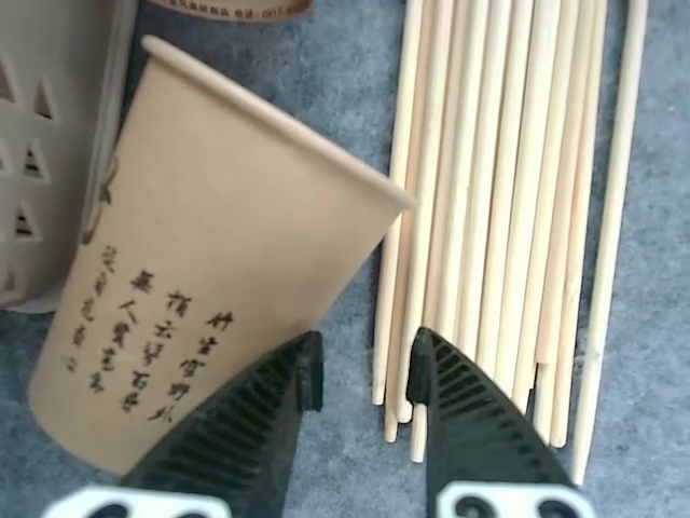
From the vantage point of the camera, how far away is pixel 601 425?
0.170 metres

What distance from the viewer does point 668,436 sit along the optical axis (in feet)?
0.561

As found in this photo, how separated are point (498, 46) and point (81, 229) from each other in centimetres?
14.5

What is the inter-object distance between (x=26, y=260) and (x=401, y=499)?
0.451 ft

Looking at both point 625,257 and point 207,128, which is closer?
point 207,128

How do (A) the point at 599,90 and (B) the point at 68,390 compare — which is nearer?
(B) the point at 68,390

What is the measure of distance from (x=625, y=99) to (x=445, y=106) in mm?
59

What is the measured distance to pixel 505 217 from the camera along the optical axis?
0.516 feet

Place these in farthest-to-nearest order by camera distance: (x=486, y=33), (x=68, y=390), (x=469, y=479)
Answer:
(x=486, y=33) > (x=68, y=390) > (x=469, y=479)

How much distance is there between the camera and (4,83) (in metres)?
0.113

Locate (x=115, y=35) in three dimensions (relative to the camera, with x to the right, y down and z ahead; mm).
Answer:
(-76, -70, 153)

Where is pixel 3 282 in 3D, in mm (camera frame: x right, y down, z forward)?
(-92, 6, 127)

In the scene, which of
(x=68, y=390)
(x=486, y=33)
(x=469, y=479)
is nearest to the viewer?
(x=469, y=479)

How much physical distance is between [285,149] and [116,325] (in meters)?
0.052

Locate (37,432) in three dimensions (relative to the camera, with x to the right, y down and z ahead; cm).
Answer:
(-10.6, 5.7, 16.1)

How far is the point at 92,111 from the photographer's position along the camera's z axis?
150mm

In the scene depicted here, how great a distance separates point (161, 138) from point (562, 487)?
0.303 feet

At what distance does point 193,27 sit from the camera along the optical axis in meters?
0.159

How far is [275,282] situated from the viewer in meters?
0.104

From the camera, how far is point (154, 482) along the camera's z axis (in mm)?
75

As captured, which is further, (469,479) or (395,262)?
(395,262)

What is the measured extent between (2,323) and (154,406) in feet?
0.292

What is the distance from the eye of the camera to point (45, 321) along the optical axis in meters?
0.161
